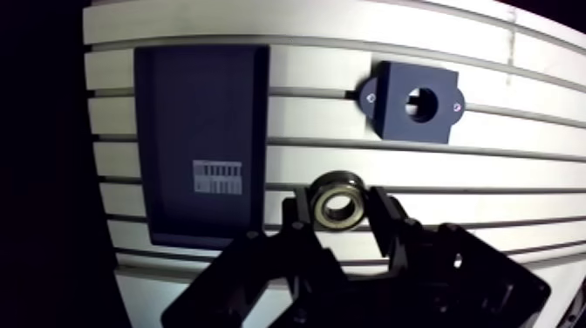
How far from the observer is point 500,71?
11.97 inches

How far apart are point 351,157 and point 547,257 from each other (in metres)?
0.400

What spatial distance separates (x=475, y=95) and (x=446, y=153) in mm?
74

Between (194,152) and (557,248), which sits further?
(557,248)

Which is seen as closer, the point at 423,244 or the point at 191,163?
the point at 423,244

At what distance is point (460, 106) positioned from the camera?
0.310 meters

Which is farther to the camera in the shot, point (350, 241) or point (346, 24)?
point (350, 241)

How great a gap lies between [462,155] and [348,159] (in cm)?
13.7

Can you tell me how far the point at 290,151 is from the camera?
33.9 centimetres

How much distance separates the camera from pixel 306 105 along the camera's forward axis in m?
0.322

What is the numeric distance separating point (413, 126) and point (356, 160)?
71mm

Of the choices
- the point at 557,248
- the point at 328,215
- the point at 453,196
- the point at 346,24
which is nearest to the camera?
the point at 328,215

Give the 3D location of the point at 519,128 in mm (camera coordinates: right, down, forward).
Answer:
(288, -47, 327)

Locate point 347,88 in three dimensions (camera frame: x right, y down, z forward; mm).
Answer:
(65, -76, 315)

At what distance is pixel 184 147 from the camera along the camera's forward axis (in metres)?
0.330

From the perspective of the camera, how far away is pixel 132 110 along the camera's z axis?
1.058ft

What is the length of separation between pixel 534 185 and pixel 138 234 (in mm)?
518

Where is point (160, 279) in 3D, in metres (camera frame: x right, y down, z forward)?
(-0.152, 0.142, 0.389)

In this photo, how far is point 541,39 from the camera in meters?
0.287

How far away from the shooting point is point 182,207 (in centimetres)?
35.5

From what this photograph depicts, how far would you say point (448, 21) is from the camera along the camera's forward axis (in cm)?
28.6

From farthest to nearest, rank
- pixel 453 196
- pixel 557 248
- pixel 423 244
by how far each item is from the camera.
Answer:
pixel 557 248, pixel 453 196, pixel 423 244

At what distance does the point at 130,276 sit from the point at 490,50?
1.671 feet
